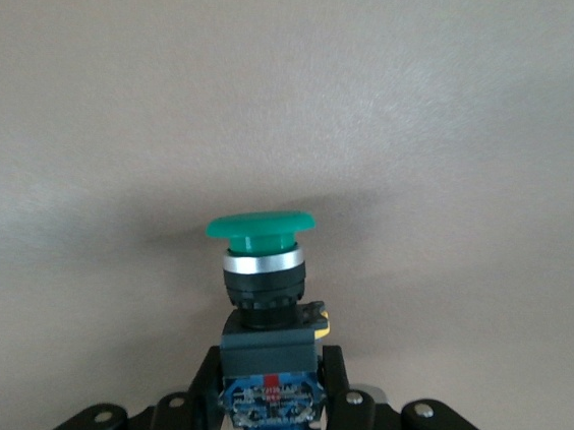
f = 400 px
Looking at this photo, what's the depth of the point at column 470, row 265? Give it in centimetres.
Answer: Approximately 16.4 centimetres.
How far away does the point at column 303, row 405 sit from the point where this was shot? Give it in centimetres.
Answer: Approximately 13.1 centimetres.
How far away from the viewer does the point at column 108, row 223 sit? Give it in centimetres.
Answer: Approximately 16.4 centimetres.
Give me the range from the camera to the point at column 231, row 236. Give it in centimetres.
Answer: Approximately 13.3 centimetres.
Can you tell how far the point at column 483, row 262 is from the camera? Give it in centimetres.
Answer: Approximately 16.4 centimetres.
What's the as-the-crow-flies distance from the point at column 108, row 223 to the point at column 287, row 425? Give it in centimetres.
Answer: Approximately 10.6 centimetres.
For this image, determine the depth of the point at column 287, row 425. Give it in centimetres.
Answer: Approximately 13.2 centimetres.
